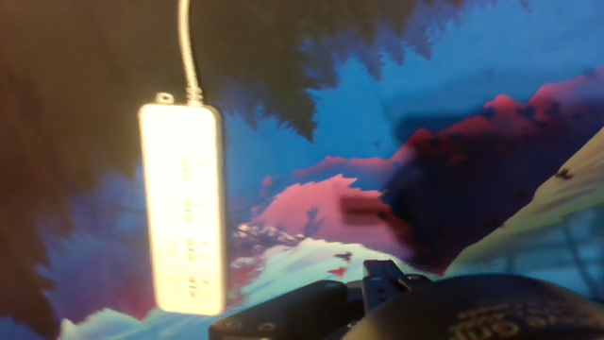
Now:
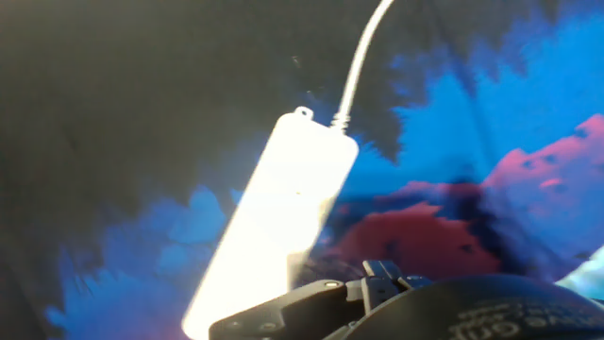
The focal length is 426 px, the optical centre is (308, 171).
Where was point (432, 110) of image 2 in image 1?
[343, 91]
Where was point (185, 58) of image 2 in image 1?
[115, 47]
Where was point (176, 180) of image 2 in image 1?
[121, 157]
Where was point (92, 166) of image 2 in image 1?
[51, 146]
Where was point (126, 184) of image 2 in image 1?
[80, 161]
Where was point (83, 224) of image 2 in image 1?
[50, 194]
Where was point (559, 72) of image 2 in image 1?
[467, 49]
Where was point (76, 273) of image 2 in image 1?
[51, 234]
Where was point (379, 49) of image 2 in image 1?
[290, 33]
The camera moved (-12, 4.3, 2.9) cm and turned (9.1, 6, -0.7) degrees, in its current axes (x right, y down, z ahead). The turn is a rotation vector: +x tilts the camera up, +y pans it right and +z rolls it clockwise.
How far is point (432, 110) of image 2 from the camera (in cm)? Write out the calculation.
In image 1: (343, 91)
Lens distortion: small
Corrected for the turn = (343, 91) rotated by (-9.1, -6, 0.7) degrees = (299, 160)
Shift in x = 299 - 432 = -133 px
Pixels from centre = 299 - 308 = -9 px
Depth = (focal length * move right - pixels from centre * move ahead) / shift = (426 * (-12) - (-9) * 2.9) / (-133) = (-5112 - (-26.1)) / (-133) = -5085.9 / (-133) = 38.2 cm
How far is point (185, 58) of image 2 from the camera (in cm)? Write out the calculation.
In image 1: (115, 47)
Lens distortion: small
Corrected for the turn = (115, 47) rotated by (-9.1, -6, 0.7) degrees = (67, 110)
Shift in x = 67 - 185 = -118 px
Pixels from centre = 67 - 308 = -241 px
Depth = (focal length * move right - pixels from centre * move ahead) / shift = (426 * (-12) - (-241) * 2.9) / (-118) = (-5112 - (-698.9)) / (-118) = -4413.1 / (-118) = 37.4 cm
